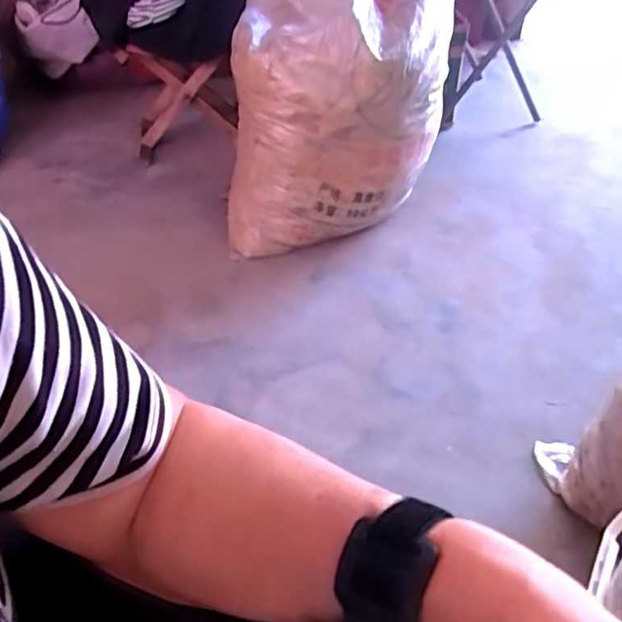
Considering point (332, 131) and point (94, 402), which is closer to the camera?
point (94, 402)

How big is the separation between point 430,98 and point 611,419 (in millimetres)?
640

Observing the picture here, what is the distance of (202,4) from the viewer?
1.260 metres

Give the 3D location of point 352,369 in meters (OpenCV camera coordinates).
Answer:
(0.070, 0.097, 1.042)

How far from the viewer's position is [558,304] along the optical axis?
1.163 metres

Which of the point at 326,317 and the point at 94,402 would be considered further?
the point at 326,317

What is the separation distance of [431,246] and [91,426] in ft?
3.528

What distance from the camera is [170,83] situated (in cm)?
143.5

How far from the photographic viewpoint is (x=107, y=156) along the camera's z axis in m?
1.530

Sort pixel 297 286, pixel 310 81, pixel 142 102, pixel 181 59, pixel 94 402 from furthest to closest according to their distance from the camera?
pixel 142 102, pixel 181 59, pixel 297 286, pixel 310 81, pixel 94 402

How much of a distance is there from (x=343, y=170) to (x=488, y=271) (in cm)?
34.1

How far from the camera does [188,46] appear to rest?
1.365 metres

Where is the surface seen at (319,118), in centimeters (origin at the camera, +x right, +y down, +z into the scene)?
(1.4, -32.1, 103.4)

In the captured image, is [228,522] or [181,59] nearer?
[228,522]

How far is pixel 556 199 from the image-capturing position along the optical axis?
1.409 metres

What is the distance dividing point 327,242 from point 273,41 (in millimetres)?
401

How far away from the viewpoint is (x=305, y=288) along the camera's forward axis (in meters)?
1.155

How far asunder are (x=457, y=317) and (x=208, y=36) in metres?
0.783

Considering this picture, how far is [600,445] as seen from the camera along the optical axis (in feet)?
2.722

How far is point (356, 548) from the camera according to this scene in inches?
9.65

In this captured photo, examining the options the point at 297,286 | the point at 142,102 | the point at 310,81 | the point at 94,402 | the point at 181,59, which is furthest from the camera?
the point at 142,102

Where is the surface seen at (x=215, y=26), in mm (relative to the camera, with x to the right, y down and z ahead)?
(-197, -586, 1270)

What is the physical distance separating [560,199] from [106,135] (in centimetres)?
111.2
